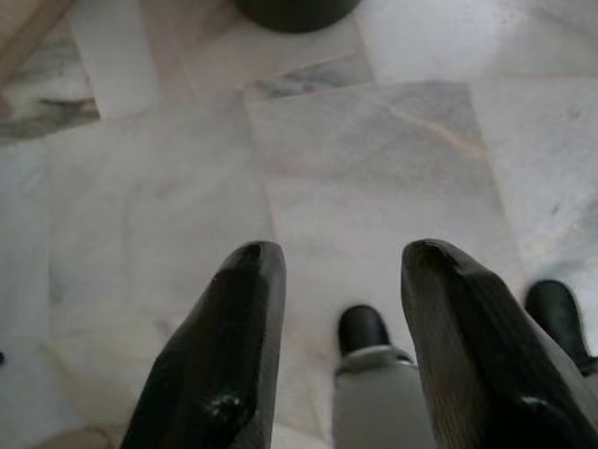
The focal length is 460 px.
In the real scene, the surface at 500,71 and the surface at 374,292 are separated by 0.374m, point to point.
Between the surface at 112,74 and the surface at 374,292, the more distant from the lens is the surface at 112,74.
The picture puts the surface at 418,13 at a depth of 0.685m.
